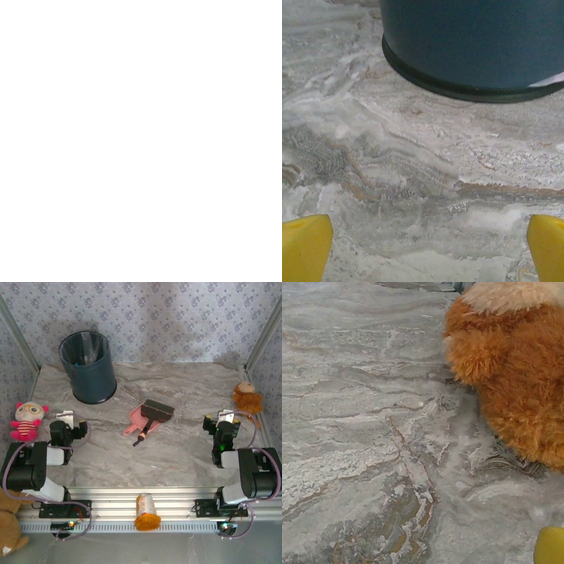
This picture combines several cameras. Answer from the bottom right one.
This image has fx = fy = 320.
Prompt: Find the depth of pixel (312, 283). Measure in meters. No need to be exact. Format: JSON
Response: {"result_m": 0.40}

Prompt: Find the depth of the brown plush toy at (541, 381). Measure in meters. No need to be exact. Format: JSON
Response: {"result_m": 0.20}

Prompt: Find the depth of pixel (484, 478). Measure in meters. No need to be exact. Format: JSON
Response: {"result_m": 0.22}

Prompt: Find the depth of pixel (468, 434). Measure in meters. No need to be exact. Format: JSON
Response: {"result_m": 0.25}

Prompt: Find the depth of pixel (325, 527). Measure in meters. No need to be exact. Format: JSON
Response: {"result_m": 0.18}

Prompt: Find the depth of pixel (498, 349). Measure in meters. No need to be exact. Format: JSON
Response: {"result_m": 0.22}

